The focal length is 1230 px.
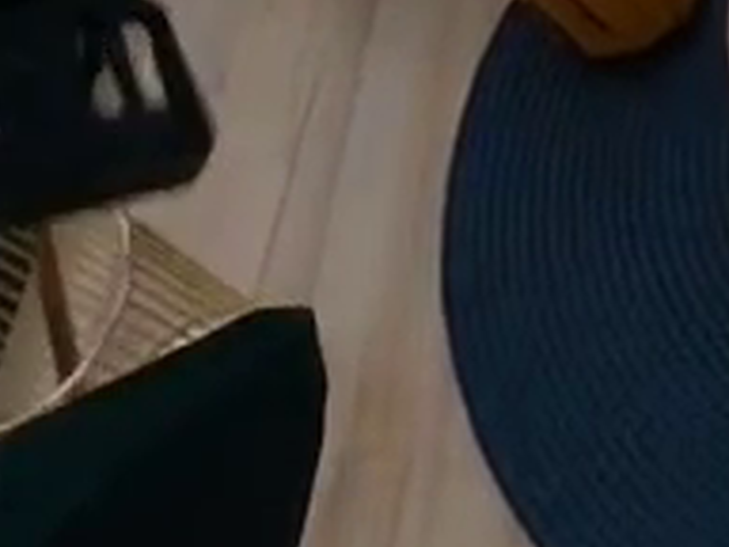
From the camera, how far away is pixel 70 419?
0.287 ft

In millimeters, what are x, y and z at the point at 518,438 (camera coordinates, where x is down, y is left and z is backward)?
(51, -48, -383)

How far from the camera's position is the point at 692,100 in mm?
404

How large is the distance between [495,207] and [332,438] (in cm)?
9.3

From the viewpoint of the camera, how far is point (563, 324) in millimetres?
393

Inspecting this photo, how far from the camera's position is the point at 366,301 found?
0.437m

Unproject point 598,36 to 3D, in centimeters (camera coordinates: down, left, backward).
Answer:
(-8.0, -7.8, -40.6)

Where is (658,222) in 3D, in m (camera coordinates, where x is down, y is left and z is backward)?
(-0.016, -0.095, -0.391)

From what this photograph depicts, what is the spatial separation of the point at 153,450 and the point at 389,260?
35.9cm

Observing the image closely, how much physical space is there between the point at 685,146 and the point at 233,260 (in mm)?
173

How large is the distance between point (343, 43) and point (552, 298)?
0.156m

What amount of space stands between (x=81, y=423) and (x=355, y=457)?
32.9cm

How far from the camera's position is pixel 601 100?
1.386 ft

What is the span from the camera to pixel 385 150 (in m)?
0.464

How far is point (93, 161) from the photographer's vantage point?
8.30 inches

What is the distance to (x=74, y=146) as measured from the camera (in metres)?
0.209

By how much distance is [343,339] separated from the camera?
435mm

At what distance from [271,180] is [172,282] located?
0.204 ft
